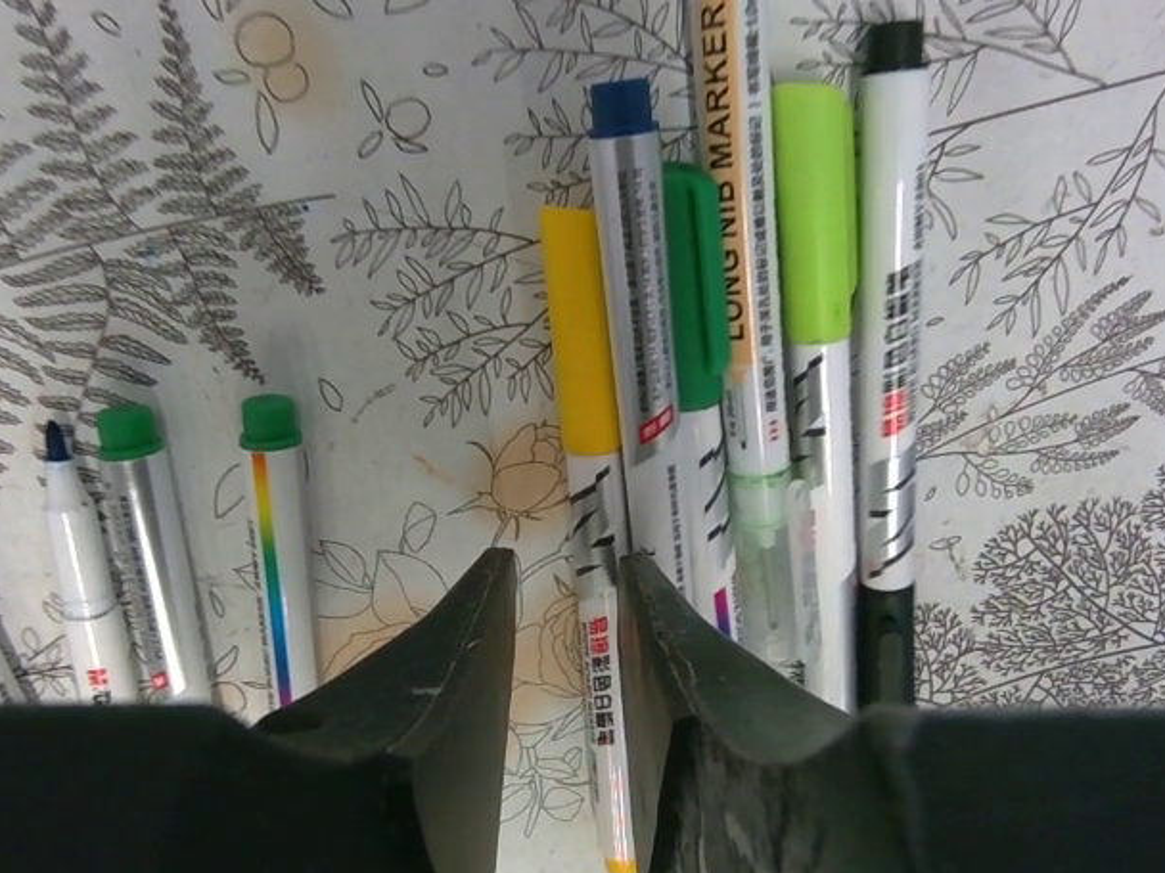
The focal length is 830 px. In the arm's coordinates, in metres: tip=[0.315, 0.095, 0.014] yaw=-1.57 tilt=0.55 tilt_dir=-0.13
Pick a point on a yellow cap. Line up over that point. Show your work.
Yellow cap: at (583, 362)
Where the gripper would land: (565, 560)
Gap right in the picture: about 0.004 m
Gap up in the picture: about 0.038 m
Picture right, in the arm's axes = (cos(yaw), sin(yaw)) = (cos(-1.57), sin(-1.57)) = (0.001, -1.000)
Picture up, in the arm's axes = (-sin(yaw), cos(yaw)) = (1.000, 0.001)
Move = gap right * picture right + gap up * picture up = 0.004 * (0.001, -1.000) + 0.038 * (1.000, 0.001) = (0.038, -0.004) m
Goal = tip + move = (0.315, 0.095) + (0.038, -0.004) = (0.353, 0.091) m
Distance to move = sqrt(0.038^2 + (-0.004)^2) = 0.038 m
Already lined up (within 0.02 m)? 0.038 >= 0.02, so no
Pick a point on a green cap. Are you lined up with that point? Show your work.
Green cap: at (696, 272)
Where the gripper would land: (565, 560)
Gap right in the picture: about 0.022 m
Gap up in the picture: about 0.052 m
Picture right, in the arm's axes = (cos(yaw), sin(yaw)) = (cos(-1.57), sin(-1.57)) = (0.001, -1.000)
Picture up, in the arm's axes = (-sin(yaw), cos(yaw)) = (1.000, 0.001)
Move = gap right * picture right + gap up * picture up = 0.022 * (0.001, -1.000) + 0.052 * (1.000, 0.001) = (0.052, -0.022) m
Goal = tip + move = (0.315, 0.095) + (0.052, -0.022) = (0.367, 0.073) m
Distance to move = sqrt(0.052^2 + (-0.022)^2) = 0.056 m
Lined up (within 0.02 m)? 0.056 >= 0.02, so no
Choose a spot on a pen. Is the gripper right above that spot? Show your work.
Pen: at (893, 90)
Where the gripper would land: (565, 560)
Gap right in the picture: about 0.053 m
Gap up in the picture: about 0.080 m
Picture right, in the arm's axes = (cos(yaw), sin(yaw)) = (cos(-1.57), sin(-1.57)) = (0.001, -1.000)
Picture up, in the arm's axes = (-sin(yaw), cos(yaw)) = (1.000, 0.001)
Move = gap right * picture right + gap up * picture up = 0.053 * (0.001, -1.000) + 0.080 * (1.000, 0.001) = (0.080, -0.053) m
Goal = tip + move = (0.315, 0.095) + (0.080, -0.053) = (0.395, 0.042) m
Distance to move = sqrt(0.080^2 + (-0.053)^2) = 0.096 m
Lined up (within 0.02 m)? 0.096 >= 0.02, so no
